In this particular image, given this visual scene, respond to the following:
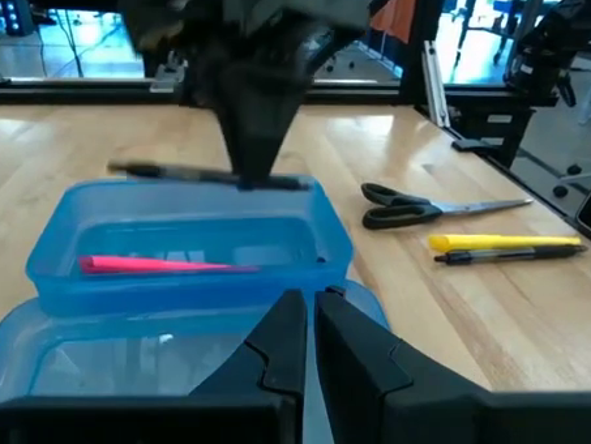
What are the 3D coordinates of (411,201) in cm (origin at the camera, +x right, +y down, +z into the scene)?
(11.5, -2.0, 43.2)

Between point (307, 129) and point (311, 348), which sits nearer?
point (311, 348)

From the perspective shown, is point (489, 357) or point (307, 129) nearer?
point (489, 357)

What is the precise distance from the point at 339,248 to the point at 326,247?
0.097 feet

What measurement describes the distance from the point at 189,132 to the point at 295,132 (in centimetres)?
15.6

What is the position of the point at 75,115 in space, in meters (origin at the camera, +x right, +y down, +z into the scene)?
(-0.352, -0.170, 0.650)

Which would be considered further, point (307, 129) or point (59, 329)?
point (307, 129)

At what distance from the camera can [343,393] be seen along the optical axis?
80 mm

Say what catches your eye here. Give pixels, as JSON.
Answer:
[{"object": "pink pen", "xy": [150, 264]}]

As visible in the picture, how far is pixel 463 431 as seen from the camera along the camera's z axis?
0.136 feet

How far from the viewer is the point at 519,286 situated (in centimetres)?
34.9

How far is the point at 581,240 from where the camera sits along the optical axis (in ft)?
1.356

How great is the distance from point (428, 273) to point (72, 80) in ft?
2.366

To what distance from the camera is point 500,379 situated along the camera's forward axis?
0.268 m

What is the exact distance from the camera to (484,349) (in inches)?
11.41

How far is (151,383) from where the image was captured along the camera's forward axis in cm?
24.2

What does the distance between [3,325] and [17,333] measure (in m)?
0.010

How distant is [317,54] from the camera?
23.4 centimetres
